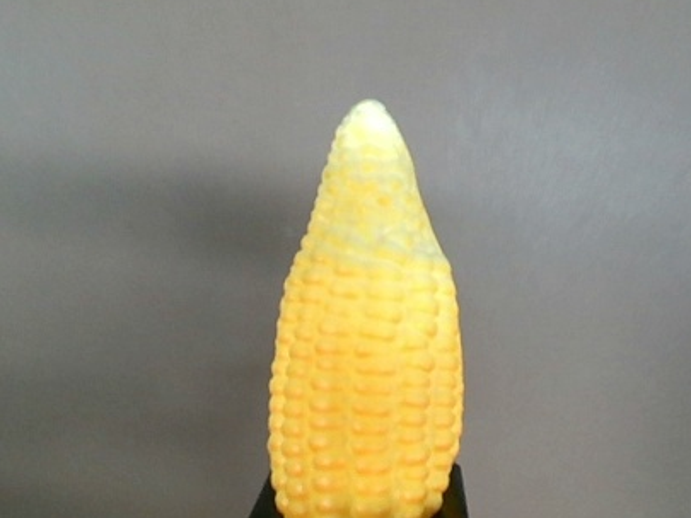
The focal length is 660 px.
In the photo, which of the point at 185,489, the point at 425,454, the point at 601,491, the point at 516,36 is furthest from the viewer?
the point at 185,489

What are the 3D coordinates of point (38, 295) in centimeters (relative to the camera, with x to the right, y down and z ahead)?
(-14.9, 1.8, 33.7)

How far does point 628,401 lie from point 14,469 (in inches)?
12.19

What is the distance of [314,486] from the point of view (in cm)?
13.0

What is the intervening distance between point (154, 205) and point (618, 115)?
0.223m

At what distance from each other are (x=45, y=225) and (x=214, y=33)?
123mm

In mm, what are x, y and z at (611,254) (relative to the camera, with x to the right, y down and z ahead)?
(126, -2, 303)

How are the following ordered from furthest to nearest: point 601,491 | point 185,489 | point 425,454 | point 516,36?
point 185,489
point 601,491
point 516,36
point 425,454

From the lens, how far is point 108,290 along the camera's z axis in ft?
1.091

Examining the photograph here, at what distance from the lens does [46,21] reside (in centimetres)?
31.9

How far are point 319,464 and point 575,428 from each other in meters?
0.224

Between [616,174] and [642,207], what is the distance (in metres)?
0.020

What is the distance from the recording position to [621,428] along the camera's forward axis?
0.313 m

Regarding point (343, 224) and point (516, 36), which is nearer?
point (343, 224)

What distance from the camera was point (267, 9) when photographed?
30.7 centimetres

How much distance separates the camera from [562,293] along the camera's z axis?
0.308m

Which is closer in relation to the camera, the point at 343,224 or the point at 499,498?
the point at 343,224

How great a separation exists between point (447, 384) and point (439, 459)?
1.5cm

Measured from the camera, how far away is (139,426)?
0.340 meters

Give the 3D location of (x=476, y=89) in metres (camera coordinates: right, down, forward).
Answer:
(0.061, -0.078, 0.300)

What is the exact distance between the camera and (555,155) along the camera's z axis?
0.984ft

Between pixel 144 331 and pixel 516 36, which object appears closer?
pixel 516 36

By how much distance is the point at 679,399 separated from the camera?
1.009 ft
